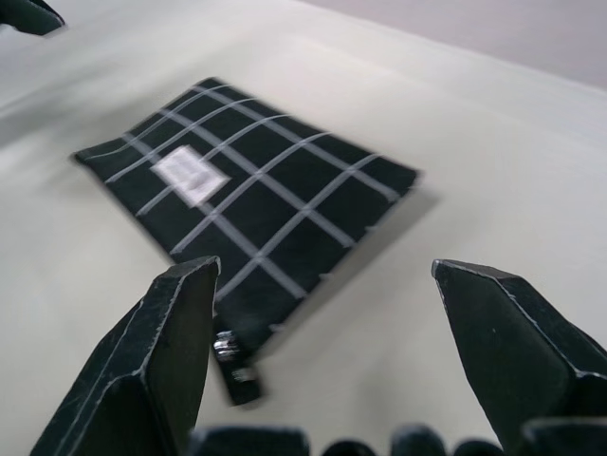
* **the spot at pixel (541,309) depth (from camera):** 68 mm.
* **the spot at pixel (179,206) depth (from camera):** 222 mm.
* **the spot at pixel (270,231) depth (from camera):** 196 mm.
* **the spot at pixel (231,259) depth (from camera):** 192 mm.
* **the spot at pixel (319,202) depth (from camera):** 201 mm.
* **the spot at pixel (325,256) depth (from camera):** 184 mm.
